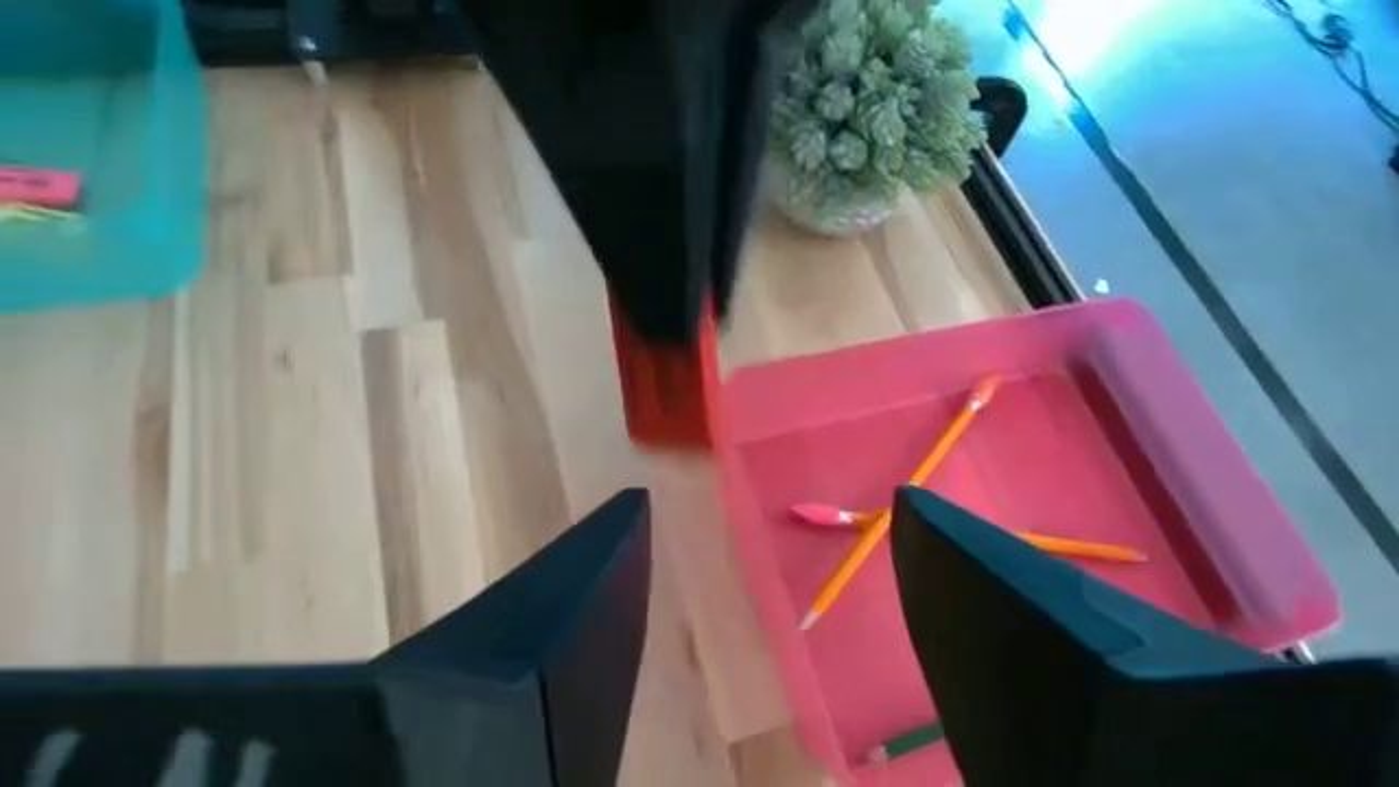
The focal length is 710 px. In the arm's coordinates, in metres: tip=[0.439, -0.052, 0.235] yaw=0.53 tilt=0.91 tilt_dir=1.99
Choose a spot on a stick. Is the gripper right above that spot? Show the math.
Stick: pixel (663, 383)
Where the gripper would land: (660, 719)
Error right in the picture ≈ -0.018 m
Error up in the picture ≈ 0.039 m
Picture right, in the arm's axes = (cos(yaw), sin(yaw)) = (cos(0.53), sin(0.53)) = (0.863, 0.506)
Picture up, in the arm's axes = (-sin(yaw), cos(yaw)) = (-0.506, 0.863)
Move = error right × picture right + error up × picture up = -0.018 × (0.863, 0.506) + 0.039 × (-0.506, 0.863) = (-0.035, 0.025) m
Goal = tip + move = (0.439, -0.052) + (-0.035, 0.025) = (0.404, -0.027) m
Length of the move = √((-0.035)² + 0.025²) = 0.043 m
Lined up (within 0.02 m)? 0.043 ≥ 0.02, so no
